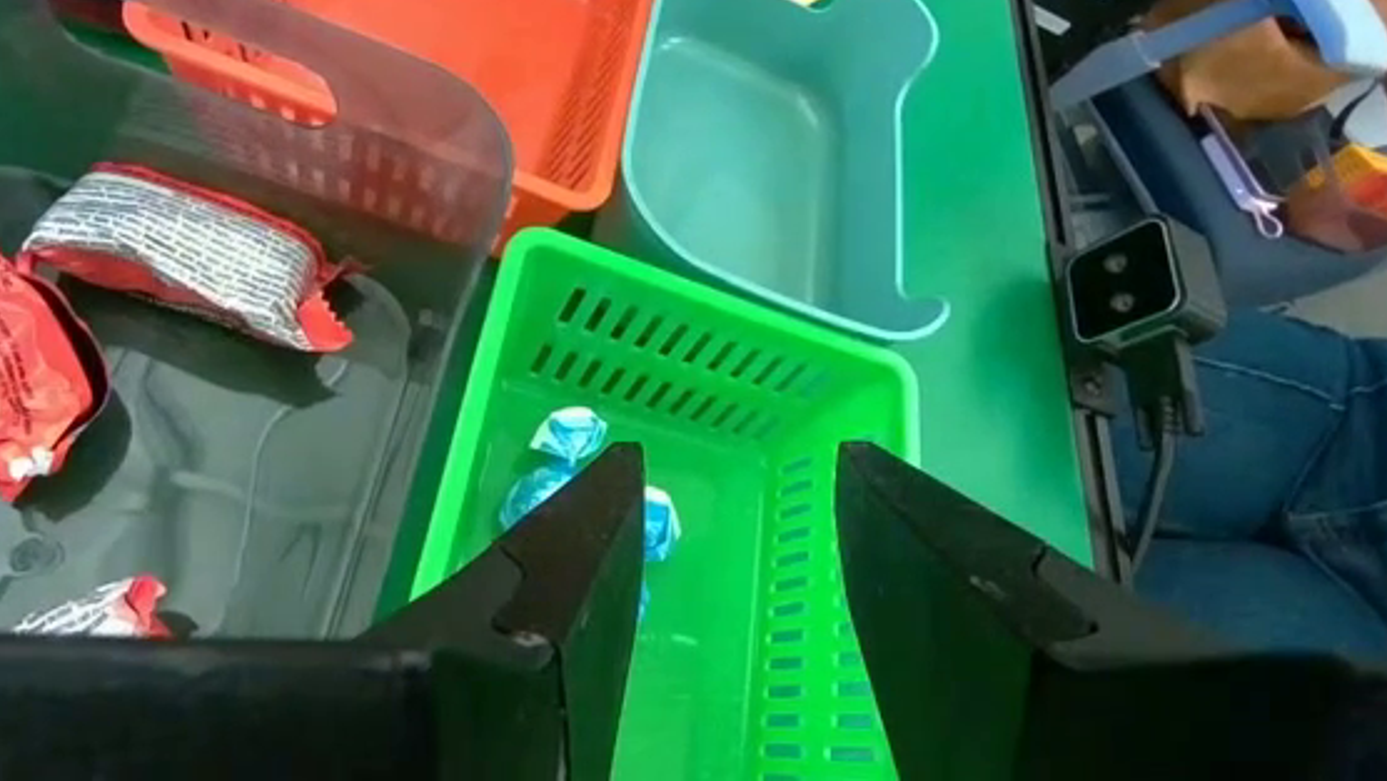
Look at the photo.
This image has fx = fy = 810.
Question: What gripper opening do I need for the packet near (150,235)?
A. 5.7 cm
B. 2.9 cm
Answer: B

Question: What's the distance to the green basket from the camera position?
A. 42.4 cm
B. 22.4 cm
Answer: B

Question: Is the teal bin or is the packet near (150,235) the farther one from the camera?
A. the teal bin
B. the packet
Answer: A

